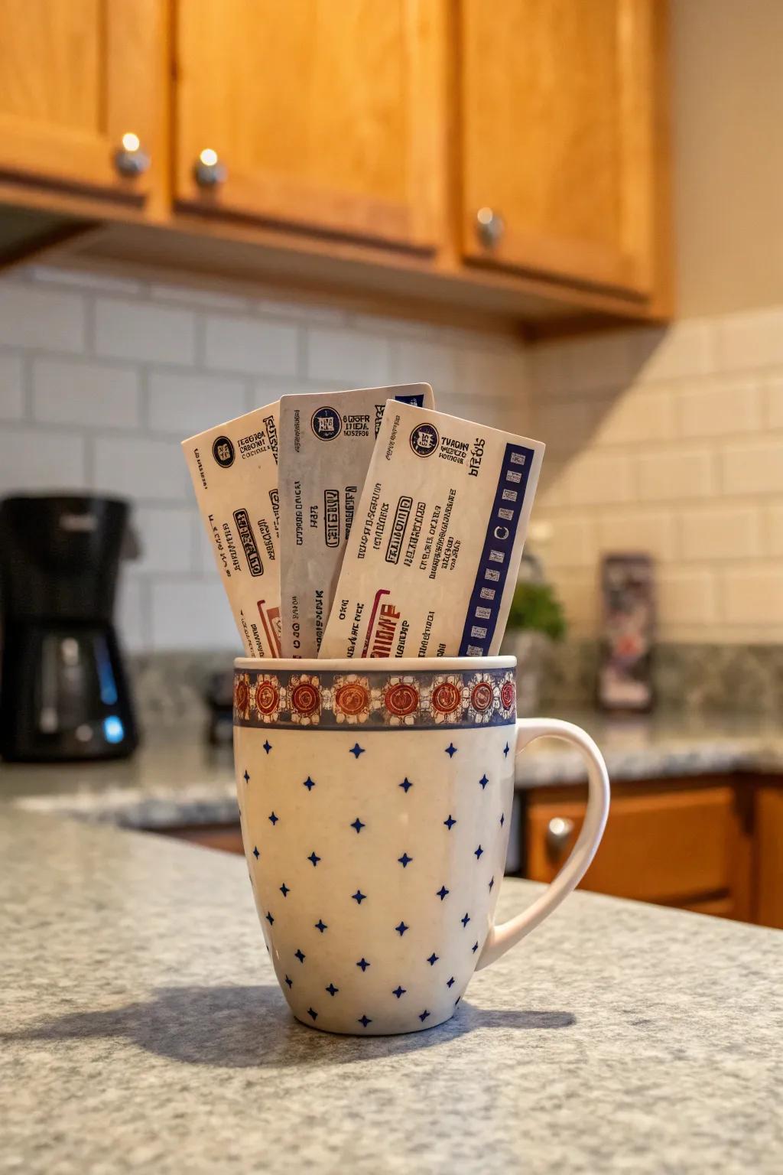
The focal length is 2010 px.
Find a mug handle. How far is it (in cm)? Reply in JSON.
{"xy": [581, 845], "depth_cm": 65.6}
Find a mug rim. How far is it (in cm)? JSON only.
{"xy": [372, 664], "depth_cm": 62.1}
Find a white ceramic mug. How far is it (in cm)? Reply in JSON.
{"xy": [388, 830], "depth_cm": 61.9}
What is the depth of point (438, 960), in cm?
62.8
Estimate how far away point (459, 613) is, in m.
0.633
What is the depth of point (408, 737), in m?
0.620
